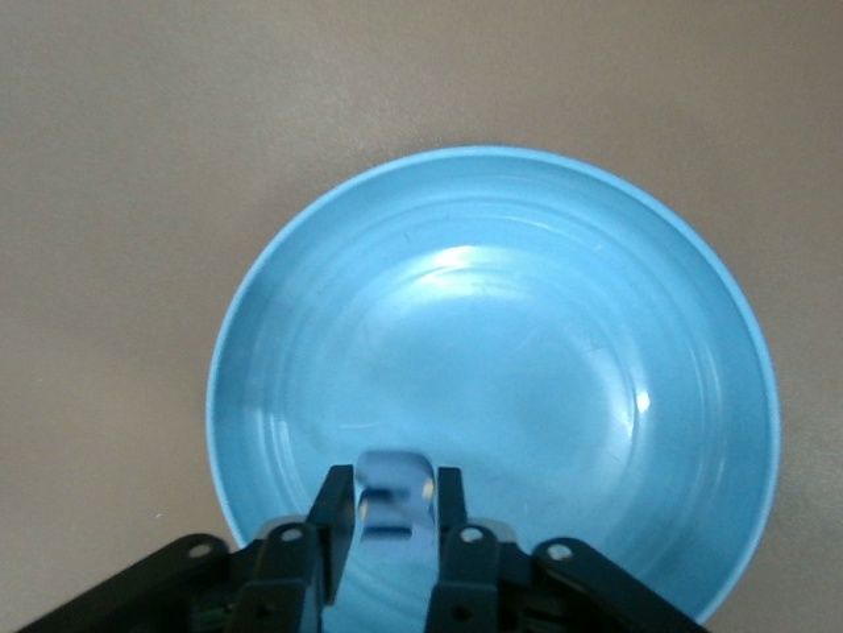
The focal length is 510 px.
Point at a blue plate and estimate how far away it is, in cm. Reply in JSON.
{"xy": [498, 313], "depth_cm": 19.3}
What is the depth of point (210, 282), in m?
0.212
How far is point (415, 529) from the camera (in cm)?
15.8
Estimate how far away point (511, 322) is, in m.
0.193
